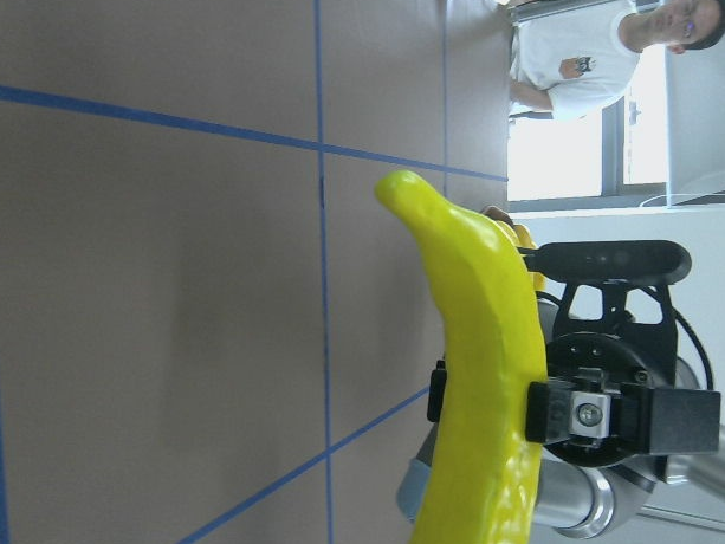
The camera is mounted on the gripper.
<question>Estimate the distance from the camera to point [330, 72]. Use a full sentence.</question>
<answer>The depth at point [330, 72] is 70.9 centimeters.</answer>
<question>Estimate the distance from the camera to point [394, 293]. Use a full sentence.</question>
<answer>The depth at point [394, 293] is 86.9 centimeters.</answer>
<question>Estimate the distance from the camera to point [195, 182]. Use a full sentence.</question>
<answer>The depth at point [195, 182] is 52.4 centimeters.</answer>
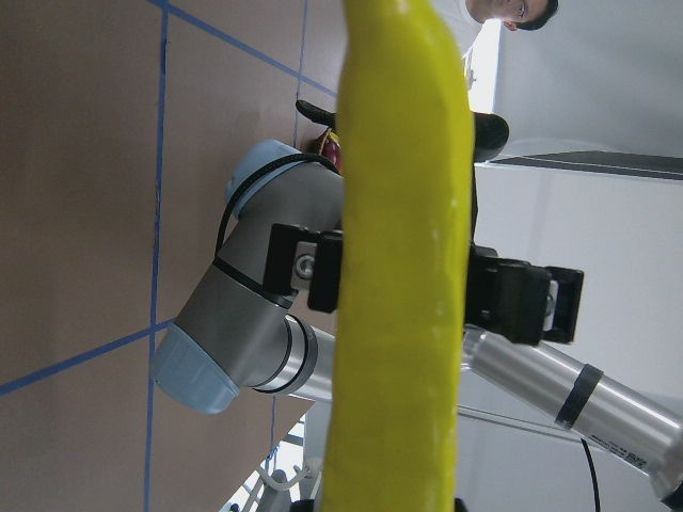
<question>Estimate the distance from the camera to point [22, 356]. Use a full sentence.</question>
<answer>The depth at point [22, 356] is 46.9 centimeters.</answer>
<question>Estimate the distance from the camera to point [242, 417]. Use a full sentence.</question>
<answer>The depth at point [242, 417] is 93.8 centimeters.</answer>
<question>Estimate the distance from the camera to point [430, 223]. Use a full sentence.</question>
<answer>The depth at point [430, 223] is 12.7 centimeters.</answer>
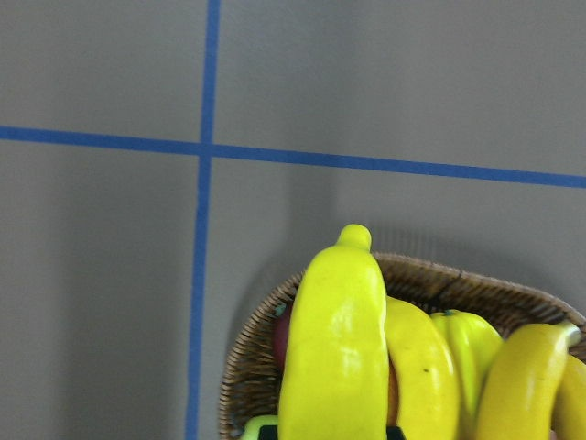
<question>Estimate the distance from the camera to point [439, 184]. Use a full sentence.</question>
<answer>The depth at point [439, 184] is 35.4 centimeters.</answer>
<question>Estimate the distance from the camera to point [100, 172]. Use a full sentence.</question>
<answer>The depth at point [100, 172] is 34.6 centimeters.</answer>
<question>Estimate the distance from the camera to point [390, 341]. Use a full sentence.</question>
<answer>The depth at point [390, 341] is 26.7 centimeters.</answer>
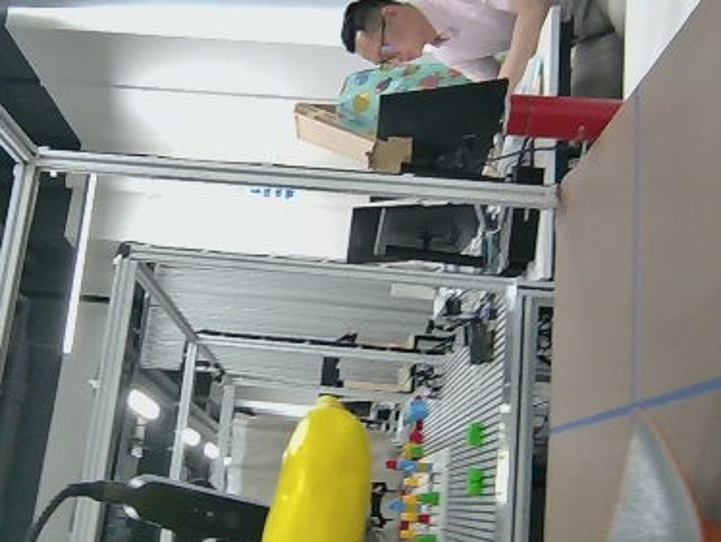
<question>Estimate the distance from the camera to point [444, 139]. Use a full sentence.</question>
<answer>The depth at point [444, 139] is 237.0 centimeters.</answer>
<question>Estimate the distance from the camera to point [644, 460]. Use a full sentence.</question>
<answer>The depth at point [644, 460] is 84.8 centimeters.</answer>
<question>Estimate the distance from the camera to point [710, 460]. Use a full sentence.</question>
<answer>The depth at point [710, 460] is 84.4 centimeters.</answer>
